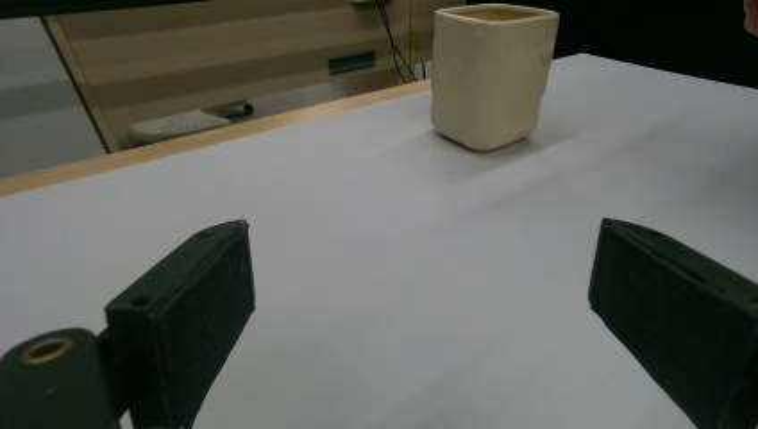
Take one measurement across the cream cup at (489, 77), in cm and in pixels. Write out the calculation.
Real size ≈ 9.9 cm
Edge pixels: (432, 73), (548, 82)
Size in pixels = √((548 - 432)² + (82 - 73)²) = 116 px
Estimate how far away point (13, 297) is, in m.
0.218
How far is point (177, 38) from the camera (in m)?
1.183
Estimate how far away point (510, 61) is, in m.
0.295
